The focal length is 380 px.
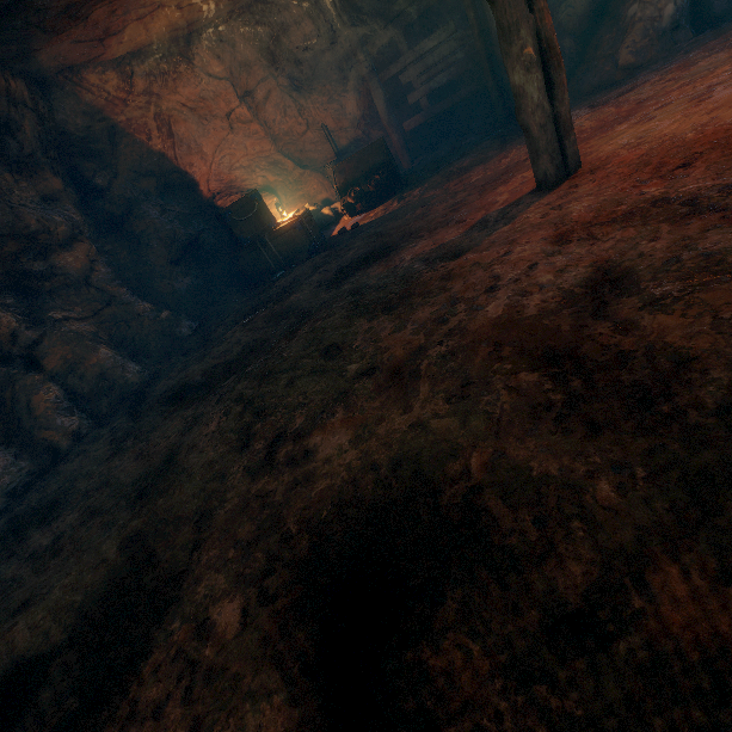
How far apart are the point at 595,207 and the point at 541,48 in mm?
1917

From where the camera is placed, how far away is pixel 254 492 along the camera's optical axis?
2.72 m

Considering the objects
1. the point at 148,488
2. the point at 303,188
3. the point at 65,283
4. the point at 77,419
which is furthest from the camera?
the point at 303,188

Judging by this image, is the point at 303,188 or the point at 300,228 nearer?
the point at 300,228

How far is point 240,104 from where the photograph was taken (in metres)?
10.3

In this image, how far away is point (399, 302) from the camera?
3850 millimetres

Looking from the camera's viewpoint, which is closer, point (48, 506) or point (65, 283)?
point (48, 506)

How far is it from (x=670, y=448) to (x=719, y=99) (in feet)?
15.4

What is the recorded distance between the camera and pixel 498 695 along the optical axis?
4.24 feet

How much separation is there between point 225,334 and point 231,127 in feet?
24.9

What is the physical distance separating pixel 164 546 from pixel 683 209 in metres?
4.58

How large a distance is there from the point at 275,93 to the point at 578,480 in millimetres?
13136

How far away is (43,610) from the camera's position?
2751 millimetres

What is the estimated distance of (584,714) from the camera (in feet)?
3.78

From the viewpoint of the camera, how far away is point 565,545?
1.51m

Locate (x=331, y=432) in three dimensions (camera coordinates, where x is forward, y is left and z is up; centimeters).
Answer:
(281, 25, -49)

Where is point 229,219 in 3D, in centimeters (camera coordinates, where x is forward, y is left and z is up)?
(838, 299, 324)

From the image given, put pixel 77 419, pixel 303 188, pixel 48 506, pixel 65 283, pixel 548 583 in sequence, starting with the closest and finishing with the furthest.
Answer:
pixel 548 583 → pixel 48 506 → pixel 77 419 → pixel 65 283 → pixel 303 188

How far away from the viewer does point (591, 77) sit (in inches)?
297

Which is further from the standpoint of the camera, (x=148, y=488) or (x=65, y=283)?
(x=65, y=283)

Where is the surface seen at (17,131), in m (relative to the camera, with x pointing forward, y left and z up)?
(6.65, 6.07, 4.08)

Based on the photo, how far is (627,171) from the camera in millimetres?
3909

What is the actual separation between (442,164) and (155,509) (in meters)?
9.02
